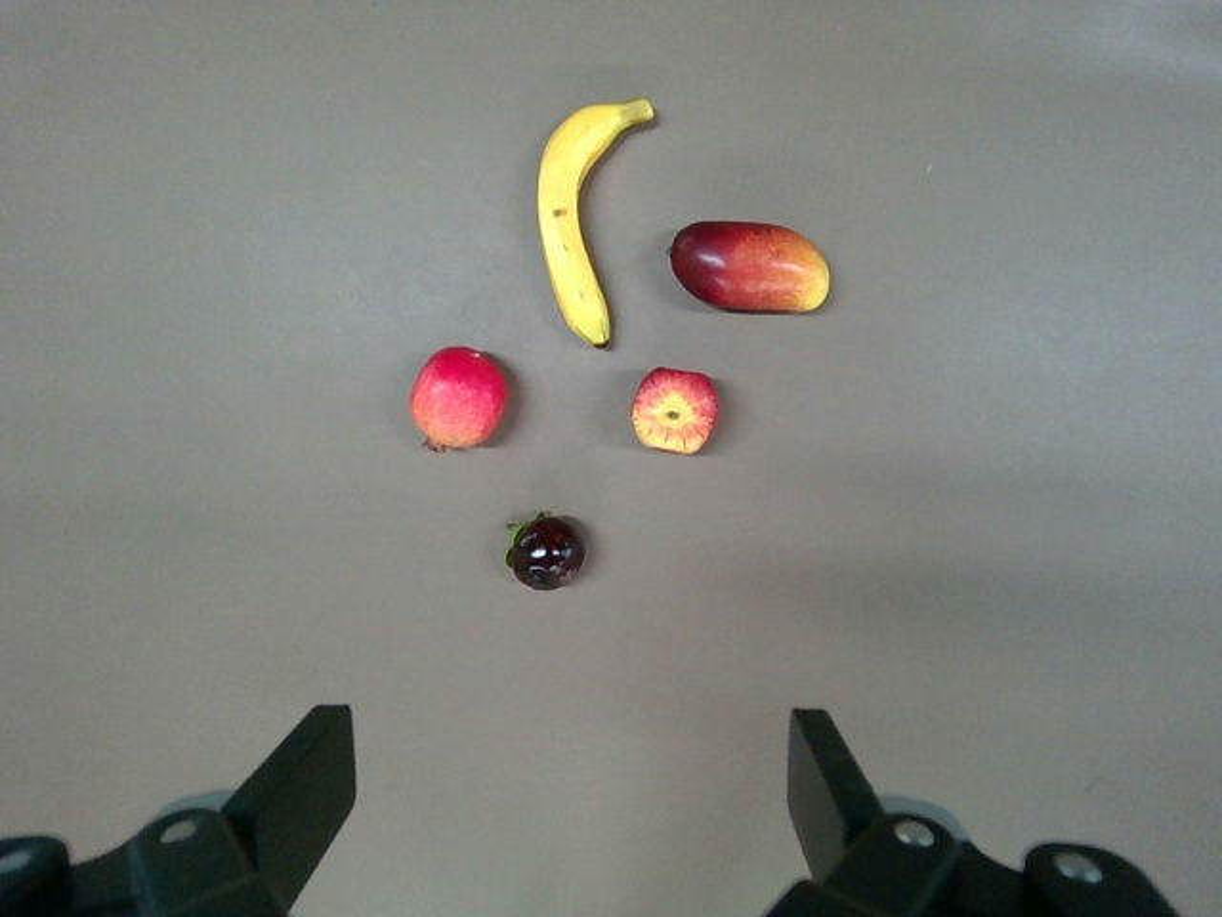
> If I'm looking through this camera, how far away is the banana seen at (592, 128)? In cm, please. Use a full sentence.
From the lens, the banana seen at (592, 128) is about 56.7 cm away.
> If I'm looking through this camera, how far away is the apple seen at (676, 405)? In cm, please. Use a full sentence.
From the lens, the apple seen at (676, 405) is about 55.5 cm away.
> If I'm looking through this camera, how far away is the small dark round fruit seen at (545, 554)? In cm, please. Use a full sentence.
From the lens, the small dark round fruit seen at (545, 554) is about 59.6 cm away.
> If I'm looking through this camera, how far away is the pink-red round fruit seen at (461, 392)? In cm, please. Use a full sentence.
From the lens, the pink-red round fruit seen at (461, 392) is about 56.6 cm away.
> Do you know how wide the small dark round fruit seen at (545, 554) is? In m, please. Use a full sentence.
The true width of the small dark round fruit seen at (545, 554) is 0.061 m.
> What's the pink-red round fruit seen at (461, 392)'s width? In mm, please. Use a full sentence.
Edge to edge, the pink-red round fruit seen at (461, 392) spans 73 mm.
